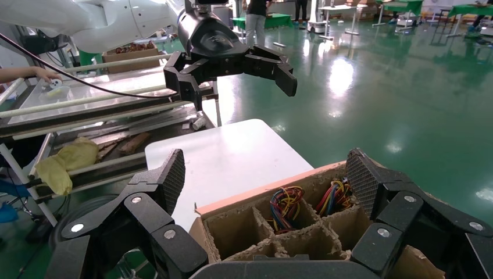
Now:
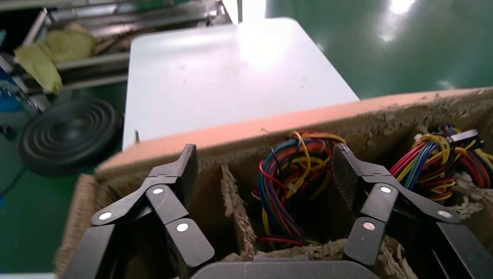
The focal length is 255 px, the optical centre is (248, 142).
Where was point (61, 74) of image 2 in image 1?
[72, 179]
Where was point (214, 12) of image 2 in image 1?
[195, 115]
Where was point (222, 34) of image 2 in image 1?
[211, 135]
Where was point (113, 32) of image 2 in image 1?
[112, 139]
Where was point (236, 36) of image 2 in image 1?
[221, 136]
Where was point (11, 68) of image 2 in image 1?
[29, 181]
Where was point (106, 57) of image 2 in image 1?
[111, 161]
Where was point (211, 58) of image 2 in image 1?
[207, 154]
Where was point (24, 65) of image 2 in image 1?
[41, 176]
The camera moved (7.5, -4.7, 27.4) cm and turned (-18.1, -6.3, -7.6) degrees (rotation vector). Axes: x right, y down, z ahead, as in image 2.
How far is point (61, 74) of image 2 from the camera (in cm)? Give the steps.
Same point in image 1: (72, 179)
Lens distortion: small
Corrected for the turn = (72, 179) rotated by (18.1, 6.3, 7.6) degrees = (110, 77)
Disparity in x = 110 - 61 = 49 px
Pixels from centre = 110 - 248 = -138 px
Depth = (focal length × move right - pixels from centre × move ahead) / disparity = (255 × 7.5 - (-138) × 27.4) / 49 = (1912.5 - (-3781.2)) / 49 = 5693.7 / 49 = 116.2 cm
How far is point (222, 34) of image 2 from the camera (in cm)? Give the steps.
Same point in image 1: (211, 135)
Lens distortion: small
Corrected for the turn = (211, 135) rotated by (18.1, 6.3, 7.6) degrees = (245, 48)
Disparity in x = 245 - 222 = 23 px
Pixels from centre = 245 - 248 = -3 px
Depth = (focal length × move right - pixels from centre × move ahead) / disparity = (255 × 7.5 - (-3) × 27.4) / 23 = (1912.5 - (-82.2)) / 23 = 1994.7 / 23 = 86.7 cm
